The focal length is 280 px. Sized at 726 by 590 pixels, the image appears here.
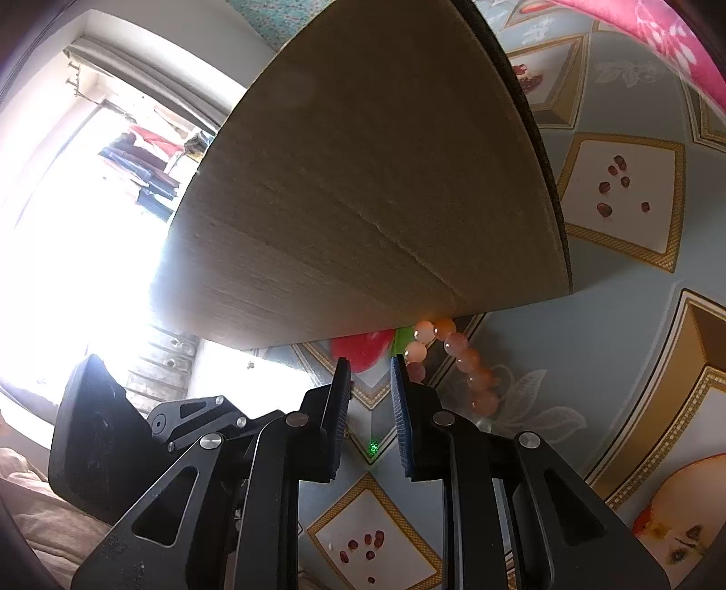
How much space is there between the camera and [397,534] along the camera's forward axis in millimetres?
87

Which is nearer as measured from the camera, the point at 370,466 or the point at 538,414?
the point at 538,414

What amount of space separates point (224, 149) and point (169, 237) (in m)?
0.04

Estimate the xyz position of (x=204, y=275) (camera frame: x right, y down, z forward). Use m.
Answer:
(-0.065, -0.009, 0.095)

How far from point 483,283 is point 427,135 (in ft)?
0.19

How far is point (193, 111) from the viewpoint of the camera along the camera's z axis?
3.819 ft

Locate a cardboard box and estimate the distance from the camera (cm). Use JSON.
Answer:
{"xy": [372, 182], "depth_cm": 5.1}

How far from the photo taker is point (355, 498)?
109 mm

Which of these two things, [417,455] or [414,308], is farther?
[414,308]

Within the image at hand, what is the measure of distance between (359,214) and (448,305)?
56 millimetres

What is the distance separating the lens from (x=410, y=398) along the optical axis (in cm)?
8.6

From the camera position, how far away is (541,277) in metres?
0.08

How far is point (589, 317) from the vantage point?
7.6 centimetres

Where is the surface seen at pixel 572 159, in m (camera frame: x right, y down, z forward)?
(0.099, -0.068, 0.097)

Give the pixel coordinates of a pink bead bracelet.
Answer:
(470, 363)

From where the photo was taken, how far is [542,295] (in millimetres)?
87

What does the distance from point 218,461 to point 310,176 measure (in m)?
0.07

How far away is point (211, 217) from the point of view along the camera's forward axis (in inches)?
2.44

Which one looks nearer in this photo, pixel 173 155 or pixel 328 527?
pixel 328 527
